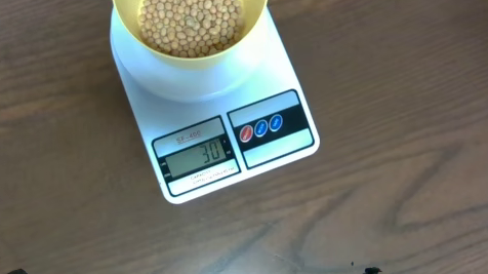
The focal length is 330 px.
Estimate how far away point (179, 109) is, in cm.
30.2
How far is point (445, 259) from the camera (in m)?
0.31
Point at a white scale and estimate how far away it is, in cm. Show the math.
Pixel: (224, 116)
Opposite edges: (134, 111), (287, 56)
Size in the image = √((287 - 134)² + (111 - 56)²) = 163 px
Physical size ≈ 15.0 cm
Distance = focal length · physical size / size in the image = 330 · 15.0 / 163 = 30.4 cm
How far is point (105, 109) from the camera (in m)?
0.33
